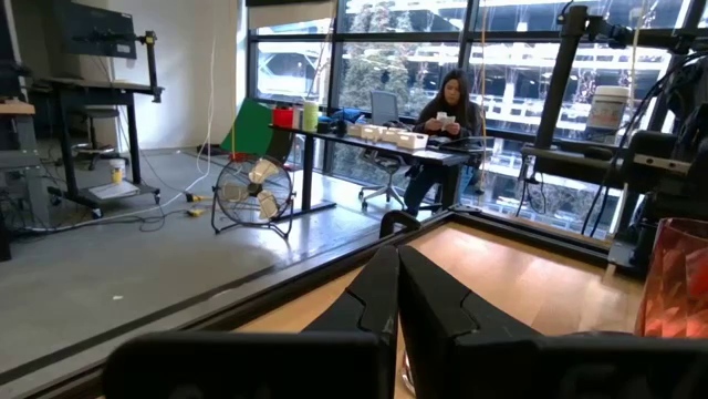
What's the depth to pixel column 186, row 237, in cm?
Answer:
260.8 cm
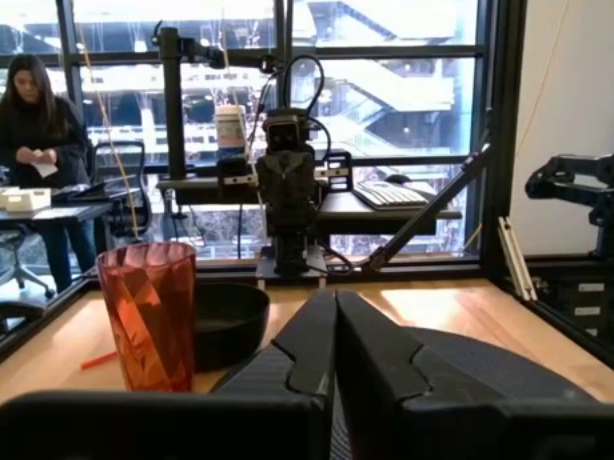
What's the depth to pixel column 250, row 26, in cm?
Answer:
330.1 cm
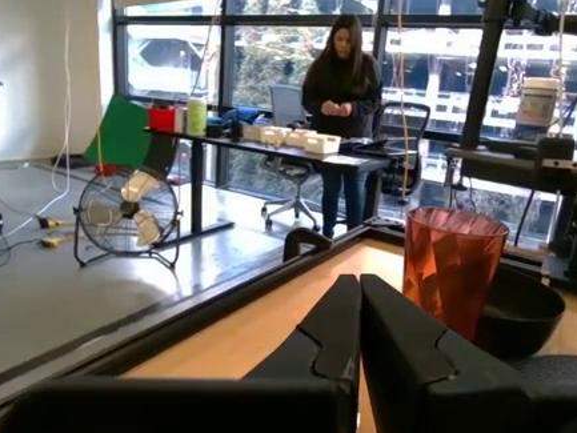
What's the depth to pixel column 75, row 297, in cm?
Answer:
230.2 cm
